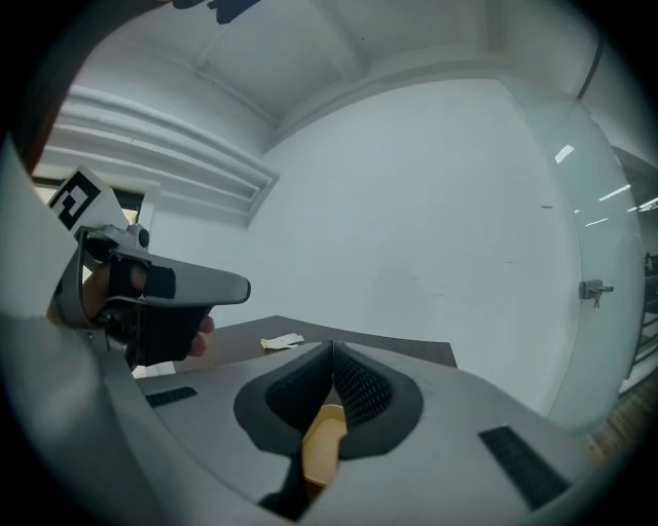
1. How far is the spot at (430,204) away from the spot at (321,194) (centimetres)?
About 73.9 cm
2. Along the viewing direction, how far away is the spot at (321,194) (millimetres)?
About 1102 mm
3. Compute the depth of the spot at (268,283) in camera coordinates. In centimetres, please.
About 133.6 cm
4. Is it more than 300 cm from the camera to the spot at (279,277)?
No
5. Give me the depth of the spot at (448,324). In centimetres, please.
About 65.0 cm
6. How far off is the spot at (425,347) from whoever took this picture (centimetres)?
About 61.6 cm
